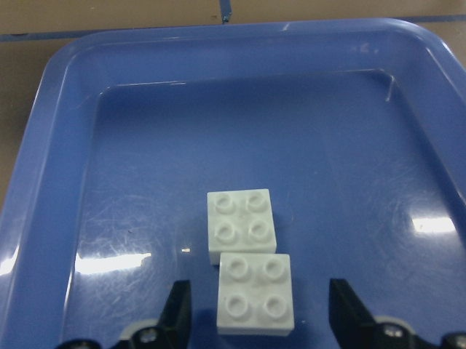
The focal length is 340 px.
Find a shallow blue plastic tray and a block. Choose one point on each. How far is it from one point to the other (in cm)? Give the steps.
Shallow blue plastic tray: at (338, 115), depth ≈ 23.2 cm
Block: at (255, 305), depth ≈ 14.2 cm
Gap in the image plane ≈ 11.4 cm
Depth gap = 23.2 - 14.2 = 9.0 cm
Total distance = √(gap in the image plane² + depth gap²) = √(11.4² + 9.0²) = 14.5 cm
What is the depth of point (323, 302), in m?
0.162
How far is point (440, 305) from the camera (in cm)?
16.1
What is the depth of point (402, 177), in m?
0.203
